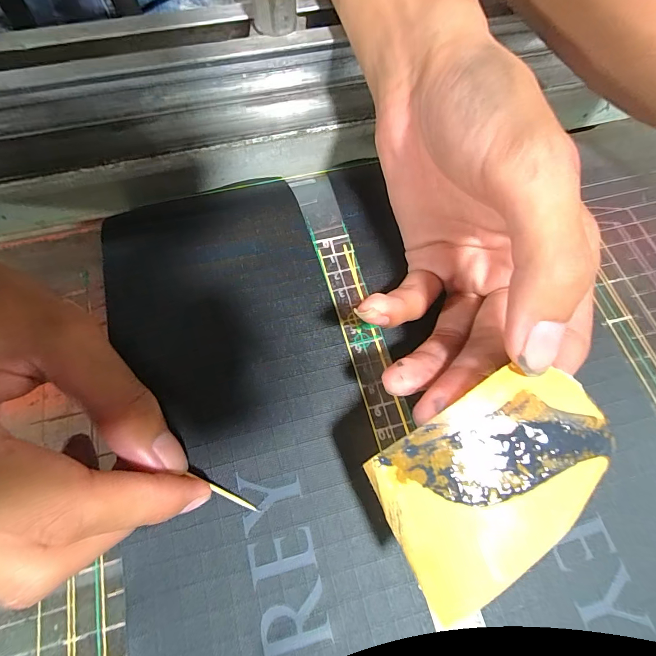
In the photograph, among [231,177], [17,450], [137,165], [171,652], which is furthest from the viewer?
[231,177]

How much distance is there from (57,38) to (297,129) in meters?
0.14

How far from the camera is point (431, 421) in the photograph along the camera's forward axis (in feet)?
0.36

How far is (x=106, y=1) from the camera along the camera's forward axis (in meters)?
0.39

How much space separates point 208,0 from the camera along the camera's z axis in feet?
1.41

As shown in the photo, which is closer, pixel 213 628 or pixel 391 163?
pixel 213 628

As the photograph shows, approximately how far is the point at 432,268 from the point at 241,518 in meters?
0.13

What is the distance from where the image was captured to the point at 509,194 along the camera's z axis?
106 mm

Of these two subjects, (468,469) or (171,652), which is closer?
(468,469)

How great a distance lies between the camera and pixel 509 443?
0.11 metres

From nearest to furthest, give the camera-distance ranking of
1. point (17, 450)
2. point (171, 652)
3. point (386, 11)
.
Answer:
point (17, 450), point (171, 652), point (386, 11)

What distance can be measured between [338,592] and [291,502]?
36mm

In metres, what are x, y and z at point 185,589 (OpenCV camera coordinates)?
(-0.053, 0.097, 0.137)

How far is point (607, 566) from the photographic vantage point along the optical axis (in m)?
0.14

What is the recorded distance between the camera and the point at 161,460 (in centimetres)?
13.5

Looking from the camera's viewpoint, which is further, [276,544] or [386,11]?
[386,11]

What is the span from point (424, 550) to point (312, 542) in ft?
0.17

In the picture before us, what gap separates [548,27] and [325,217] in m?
0.15

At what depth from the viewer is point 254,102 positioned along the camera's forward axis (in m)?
0.23

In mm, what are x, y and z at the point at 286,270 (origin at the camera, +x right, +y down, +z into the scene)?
(-21, -29, 189)

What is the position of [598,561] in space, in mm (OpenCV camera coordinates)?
(106, 91, 145)

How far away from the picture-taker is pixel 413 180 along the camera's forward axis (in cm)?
16.1

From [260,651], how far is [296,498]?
50 mm
